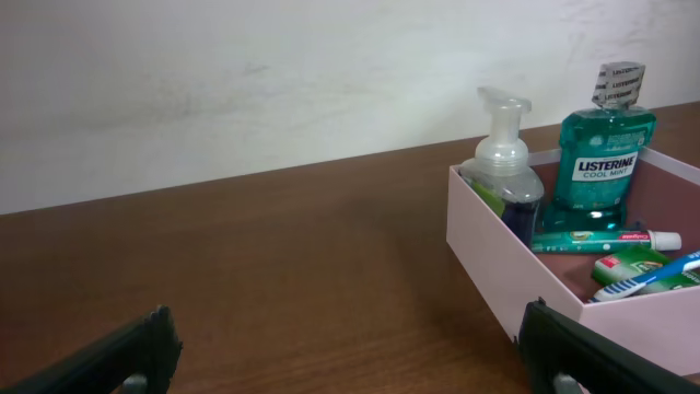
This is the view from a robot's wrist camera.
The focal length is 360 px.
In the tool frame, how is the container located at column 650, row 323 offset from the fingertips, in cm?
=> The TCP reaches the container located at column 650, row 323 after a tool-frame translation of 17.2 cm to the right, 8.1 cm down and 7.9 cm forward.
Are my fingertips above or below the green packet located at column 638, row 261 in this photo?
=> The fingertips appear below the green packet located at column 638, row 261 in the photo.
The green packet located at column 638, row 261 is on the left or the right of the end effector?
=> Right!
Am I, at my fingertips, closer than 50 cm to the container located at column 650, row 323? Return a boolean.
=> True
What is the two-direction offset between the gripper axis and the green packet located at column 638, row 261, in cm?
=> Move the gripper 24.7 cm to the right and 11.0 cm down.
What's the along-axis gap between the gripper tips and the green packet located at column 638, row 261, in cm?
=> 17.7 cm along the approach axis.
